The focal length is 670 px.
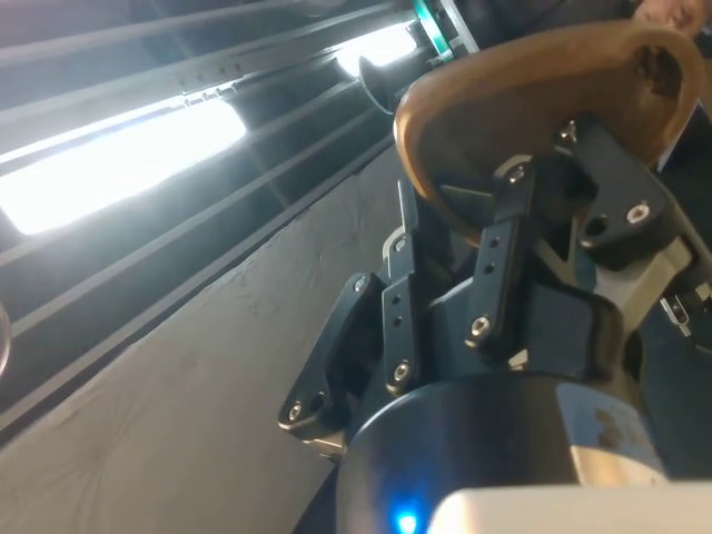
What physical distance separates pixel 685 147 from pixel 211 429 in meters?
2.445

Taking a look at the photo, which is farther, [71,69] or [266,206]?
[266,206]

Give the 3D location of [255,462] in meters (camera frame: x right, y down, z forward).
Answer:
(-0.313, 0.556, 2.054)

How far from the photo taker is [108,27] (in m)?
2.337

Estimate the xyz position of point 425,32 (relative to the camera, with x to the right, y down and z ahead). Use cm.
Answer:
(42.4, -155.9, 431.3)

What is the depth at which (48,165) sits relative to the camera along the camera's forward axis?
1933 mm

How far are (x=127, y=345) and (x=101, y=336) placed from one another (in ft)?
0.245

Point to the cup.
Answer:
(524, 100)

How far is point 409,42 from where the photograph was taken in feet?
13.536

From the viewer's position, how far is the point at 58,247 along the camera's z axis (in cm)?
188.6

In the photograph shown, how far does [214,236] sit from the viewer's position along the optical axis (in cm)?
235.7

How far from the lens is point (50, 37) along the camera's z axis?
6.968 ft

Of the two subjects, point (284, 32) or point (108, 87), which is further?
point (284, 32)

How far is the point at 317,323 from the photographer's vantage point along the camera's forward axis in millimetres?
2535

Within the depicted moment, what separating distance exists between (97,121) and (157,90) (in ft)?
0.966

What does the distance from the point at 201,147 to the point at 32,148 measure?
659 mm

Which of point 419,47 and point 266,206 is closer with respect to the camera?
point 266,206

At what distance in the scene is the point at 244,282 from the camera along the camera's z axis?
7.616 feet
